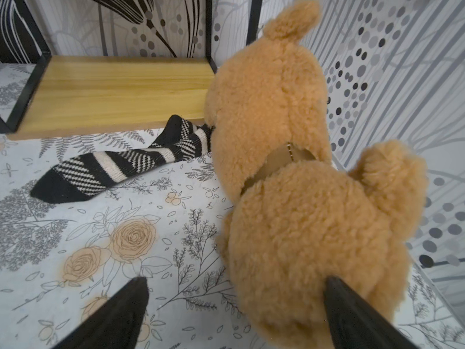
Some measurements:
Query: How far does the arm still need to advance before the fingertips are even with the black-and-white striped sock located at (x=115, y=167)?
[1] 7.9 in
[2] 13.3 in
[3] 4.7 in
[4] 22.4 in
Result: 3
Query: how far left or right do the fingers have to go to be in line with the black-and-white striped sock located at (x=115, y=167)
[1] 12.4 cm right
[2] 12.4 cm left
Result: 2
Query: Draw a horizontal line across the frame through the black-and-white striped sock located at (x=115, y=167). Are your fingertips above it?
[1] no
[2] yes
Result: 1
